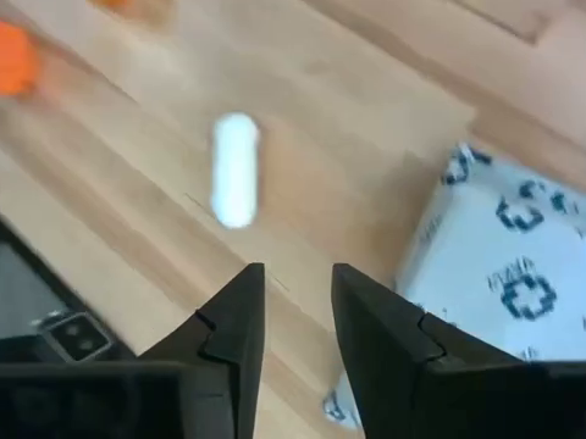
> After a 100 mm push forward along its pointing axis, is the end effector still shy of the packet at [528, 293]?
nope
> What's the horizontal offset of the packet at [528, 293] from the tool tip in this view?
12.4 cm right to line up with the packet at [528, 293].
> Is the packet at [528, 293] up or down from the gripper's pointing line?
In the gripper's own frame, pointing straight at the packet at [528, 293] requires the gripper to move down.
